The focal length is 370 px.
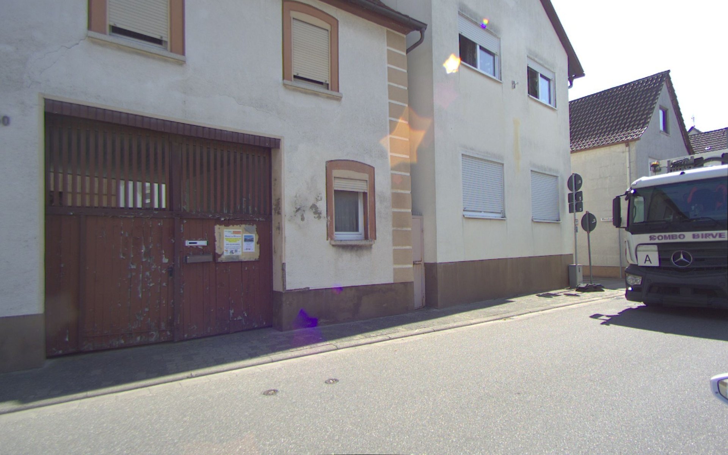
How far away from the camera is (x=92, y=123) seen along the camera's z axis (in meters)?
5.32

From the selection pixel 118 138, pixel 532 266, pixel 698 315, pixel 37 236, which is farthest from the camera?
pixel 532 266

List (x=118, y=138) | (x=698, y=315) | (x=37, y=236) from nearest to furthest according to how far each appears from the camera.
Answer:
(x=37, y=236)
(x=118, y=138)
(x=698, y=315)

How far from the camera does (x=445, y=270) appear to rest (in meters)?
8.80

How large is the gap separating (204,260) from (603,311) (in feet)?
26.5

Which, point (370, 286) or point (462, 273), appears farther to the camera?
point (462, 273)

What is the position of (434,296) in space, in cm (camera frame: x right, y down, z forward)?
(156, 147, 858)

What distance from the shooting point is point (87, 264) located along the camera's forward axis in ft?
17.2

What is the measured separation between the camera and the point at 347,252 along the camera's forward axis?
7.27 metres

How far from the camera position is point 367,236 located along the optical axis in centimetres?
757

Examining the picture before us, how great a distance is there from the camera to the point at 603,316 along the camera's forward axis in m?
7.40

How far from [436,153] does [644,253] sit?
5205 mm

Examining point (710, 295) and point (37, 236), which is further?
point (710, 295)

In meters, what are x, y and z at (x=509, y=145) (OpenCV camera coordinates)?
(4.19, -2.39, 10.92)

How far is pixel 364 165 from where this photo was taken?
753 centimetres

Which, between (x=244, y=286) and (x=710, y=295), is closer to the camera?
(x=244, y=286)

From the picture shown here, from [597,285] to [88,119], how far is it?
14.7 m

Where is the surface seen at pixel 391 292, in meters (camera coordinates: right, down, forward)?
(0.52, 1.25, 7.87)

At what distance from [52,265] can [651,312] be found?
10.6m

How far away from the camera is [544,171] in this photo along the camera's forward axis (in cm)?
1240

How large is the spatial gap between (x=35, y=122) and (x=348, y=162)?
4.62 m

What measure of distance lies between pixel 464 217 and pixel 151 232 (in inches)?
267

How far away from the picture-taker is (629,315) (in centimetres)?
734
